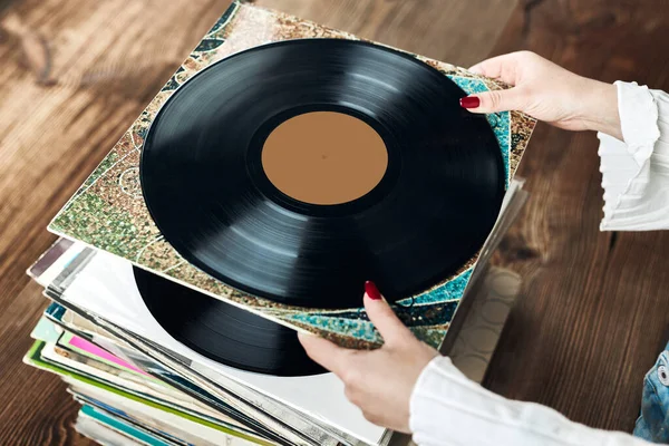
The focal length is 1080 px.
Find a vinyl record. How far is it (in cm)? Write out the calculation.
Pixel: (294, 230)
Opposite edges: (141, 163), (502, 186)
Apparent size = √((502 - 141)² + (186 - 163)²) = 362 px
Actual size ≈ 30.0 cm
Distance = focal length × actual size / apparent size = 1080 × 30.0 / 362 = 89.5 cm
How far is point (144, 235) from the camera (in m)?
0.86
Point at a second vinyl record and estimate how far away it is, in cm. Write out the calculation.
Pixel: (223, 330)
Opposite edges: (138, 288), (321, 372)
Apparent size = √((321 - 138)² + (372 - 288)²) = 201 px
Actual size ≈ 17.3 cm
Distance = focal length × actual size / apparent size = 1080 × 17.3 / 201 = 93.0 cm
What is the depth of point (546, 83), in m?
1.00
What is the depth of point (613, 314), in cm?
130.2
